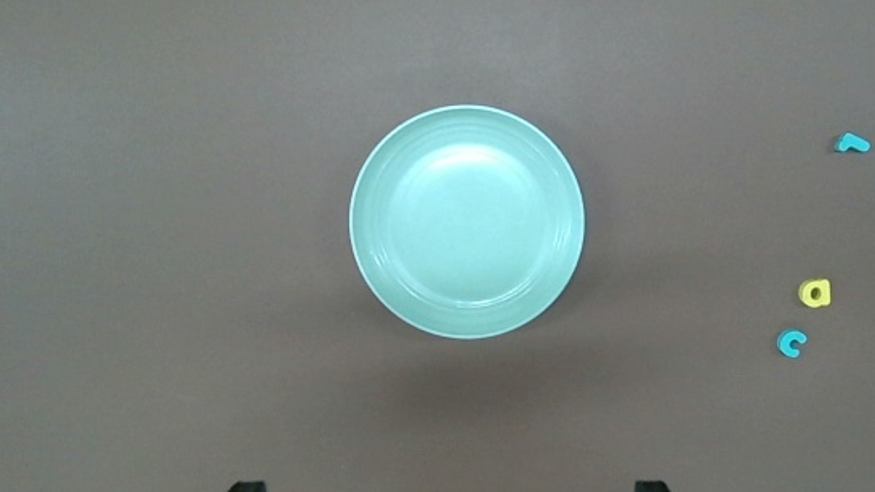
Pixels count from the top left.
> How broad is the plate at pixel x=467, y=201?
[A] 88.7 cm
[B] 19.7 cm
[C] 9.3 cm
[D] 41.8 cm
[B] 19.7 cm
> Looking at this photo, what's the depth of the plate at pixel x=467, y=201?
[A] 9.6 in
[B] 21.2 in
[B] 21.2 in
